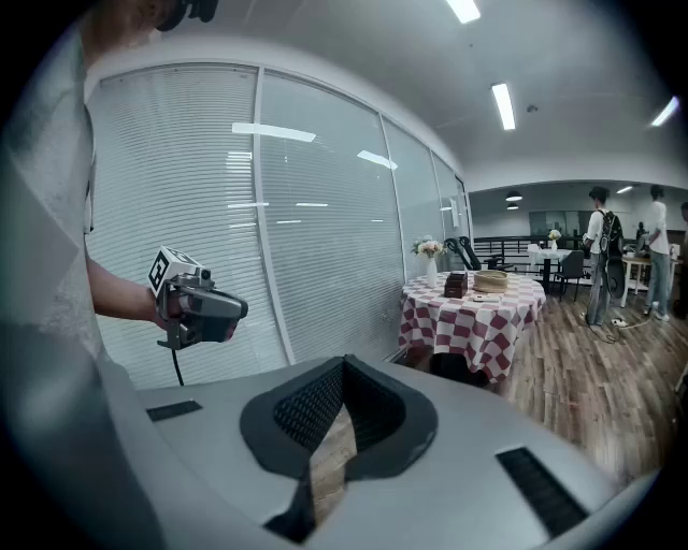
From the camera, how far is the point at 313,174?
858 mm, roughly.
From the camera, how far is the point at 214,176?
550 mm, roughly.
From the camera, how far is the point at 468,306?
692 mm, roughly.
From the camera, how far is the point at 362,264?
1125 mm, roughly.
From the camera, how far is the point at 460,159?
2912 mm, roughly.
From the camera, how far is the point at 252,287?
706 mm, roughly.
